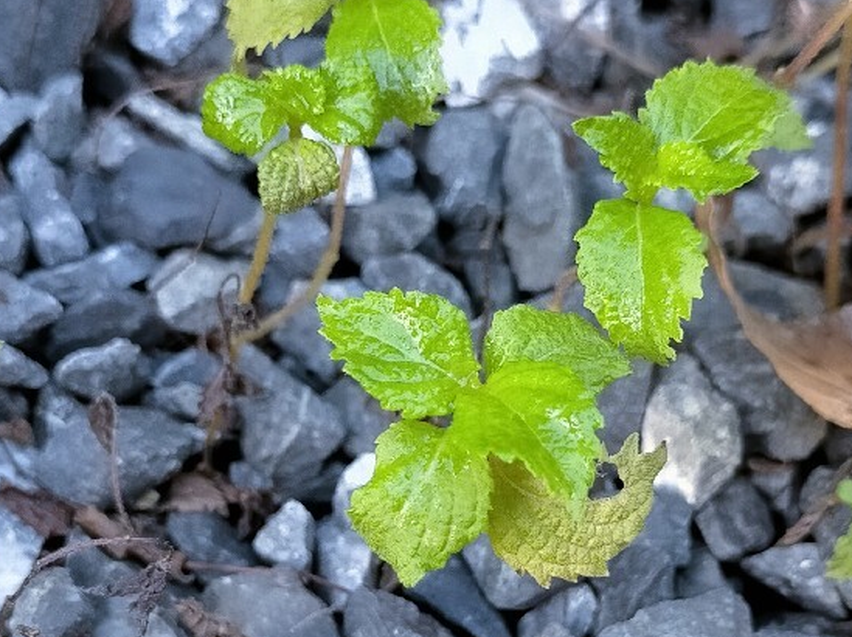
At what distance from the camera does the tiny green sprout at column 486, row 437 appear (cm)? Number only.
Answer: 32.8
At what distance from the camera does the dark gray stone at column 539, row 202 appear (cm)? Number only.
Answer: 43.2
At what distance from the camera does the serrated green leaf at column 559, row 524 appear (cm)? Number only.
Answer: 34.9
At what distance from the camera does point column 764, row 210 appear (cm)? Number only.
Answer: 43.6
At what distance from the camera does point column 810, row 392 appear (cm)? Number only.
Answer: 39.5
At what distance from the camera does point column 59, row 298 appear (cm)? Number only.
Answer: 40.7
